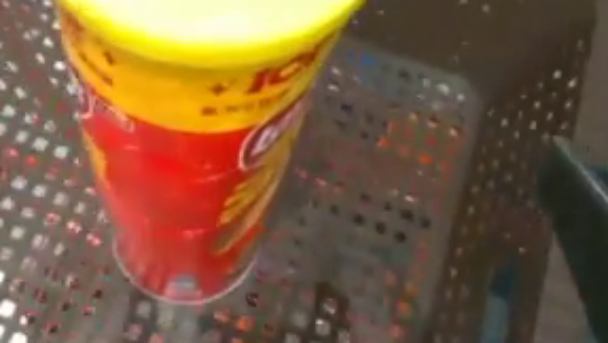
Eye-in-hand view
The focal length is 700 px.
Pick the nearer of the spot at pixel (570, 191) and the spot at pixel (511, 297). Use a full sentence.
In the depth comparison of the spot at pixel (570, 191) and the spot at pixel (511, 297), the closer one is the spot at pixel (570, 191).

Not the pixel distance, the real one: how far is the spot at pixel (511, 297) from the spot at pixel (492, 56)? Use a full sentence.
The spot at pixel (511, 297) and the spot at pixel (492, 56) are 138 millimeters apart.

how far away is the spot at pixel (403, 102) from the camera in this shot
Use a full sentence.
In this image, the depth of the spot at pixel (403, 102) is roughly 372 millimeters.

